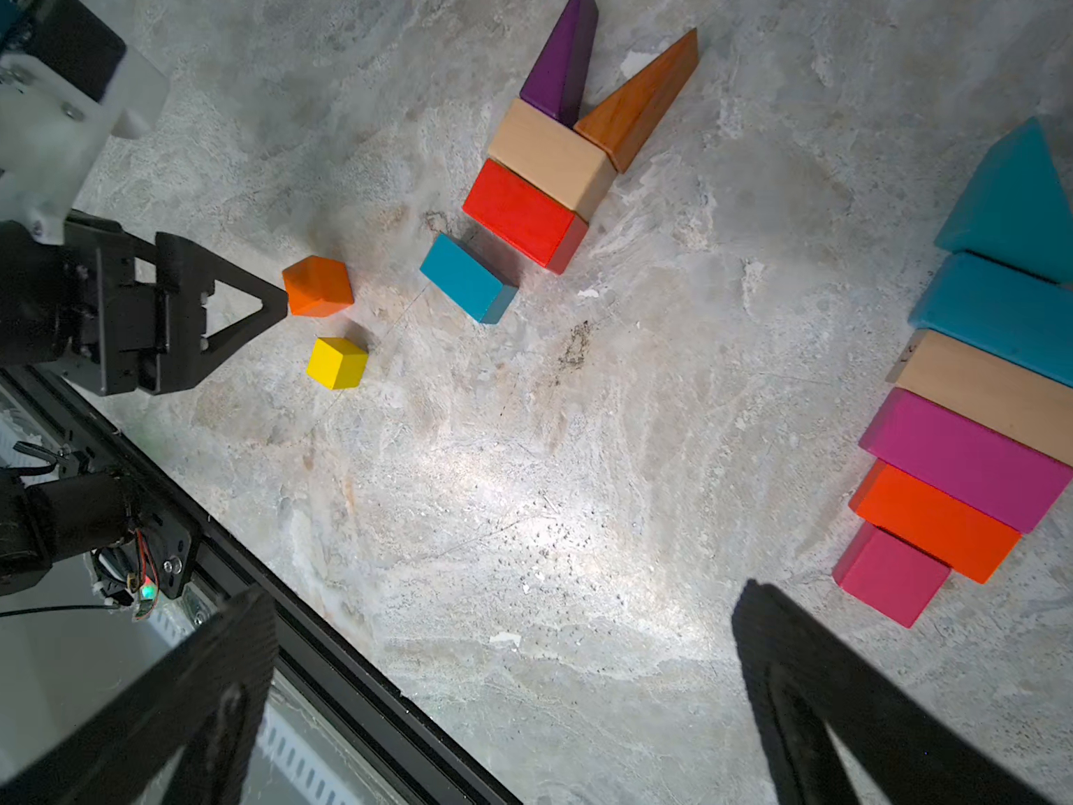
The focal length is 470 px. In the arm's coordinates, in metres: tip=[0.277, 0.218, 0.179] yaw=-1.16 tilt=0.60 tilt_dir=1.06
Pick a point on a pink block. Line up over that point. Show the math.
Pink block: pixel (972, 462)
Where the gripper would land: (622, 483)
Error right in the image: about 0.139 m
Error up in the image: about 0.021 m
Image right, in the arm's axes = (cos(yaw), sin(yaw)) = (cos(-1.16), sin(-1.16)) = (0.399, -0.917)
Image up, in the arm's axes = (-sin(yaw), cos(yaw)) = (0.917, 0.399)
Move = error right * image right + error up * image up = 0.139 * (0.399, -0.917) + 0.021 * (0.917, 0.399) = (0.075, -0.119) m
Target = tip + move = (0.277, 0.218) + (0.075, -0.119) = (0.352, 0.099) m
Length of the move = sqrt(0.075^2 + (-0.119)^2) = 0.141 m
Already lined up (within 0.02 m)? 0.141 >= 0.02, so no
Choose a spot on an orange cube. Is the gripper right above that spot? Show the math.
Orange cube: pixel (315, 279)
Where the gripper would land: (622, 483)
Error right in the image: about -0.187 m
Error up in the image: about 0.112 m
Image right, in the arm's axes = (cos(yaw), sin(yaw)) = (cos(-1.16), sin(-1.16)) = (0.399, -0.917)
Image up, in the arm's axes = (-sin(yaw), cos(yaw)) = (0.917, 0.399)
Move = error right * image right + error up * image up = -0.187 * (0.399, -0.917) + 0.112 * (0.917, 0.399) = (0.028, 0.216) m
Target = tip + move = (0.277, 0.218) + (0.028, 0.216) = (0.305, 0.434) m
Length of the move = sqrt(0.028^2 + 0.216^2) = 0.218 m
Lined up (within 0.02 m)? 0.218 >= 0.02, so no
